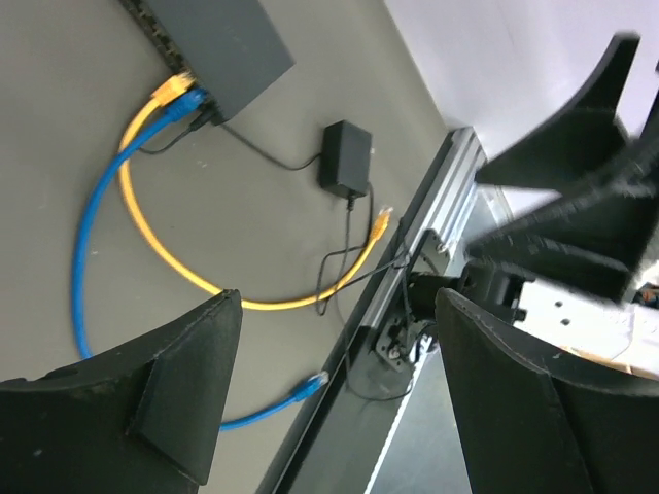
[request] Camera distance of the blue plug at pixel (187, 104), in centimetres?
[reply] 30.9cm
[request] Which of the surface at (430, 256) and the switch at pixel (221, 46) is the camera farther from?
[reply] the surface at (430, 256)
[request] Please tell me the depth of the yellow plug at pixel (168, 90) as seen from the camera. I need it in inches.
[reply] 11.8in
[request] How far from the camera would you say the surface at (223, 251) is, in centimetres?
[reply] 35.7cm
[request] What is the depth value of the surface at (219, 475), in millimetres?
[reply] 355mm
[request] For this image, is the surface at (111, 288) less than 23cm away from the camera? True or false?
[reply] false
